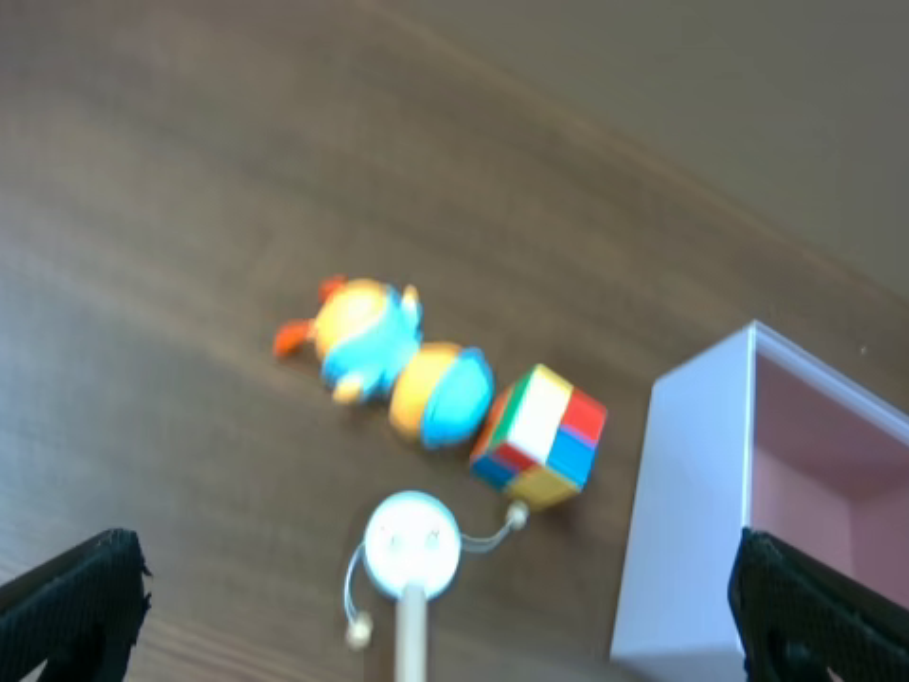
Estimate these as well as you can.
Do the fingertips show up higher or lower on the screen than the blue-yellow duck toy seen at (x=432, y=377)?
The fingertips are lower in the image.
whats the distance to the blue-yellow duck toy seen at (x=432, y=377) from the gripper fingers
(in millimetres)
I'd put it at 223 millimetres.
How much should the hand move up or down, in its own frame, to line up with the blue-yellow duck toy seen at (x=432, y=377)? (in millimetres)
It's 84 millimetres down.
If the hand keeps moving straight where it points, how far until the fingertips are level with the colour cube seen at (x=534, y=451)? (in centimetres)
Roughly 18.7 centimetres.
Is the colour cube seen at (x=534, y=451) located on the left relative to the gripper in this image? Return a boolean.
False
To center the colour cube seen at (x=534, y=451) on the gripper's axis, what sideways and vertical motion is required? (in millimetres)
Move 48 millimetres right and 116 millimetres down.
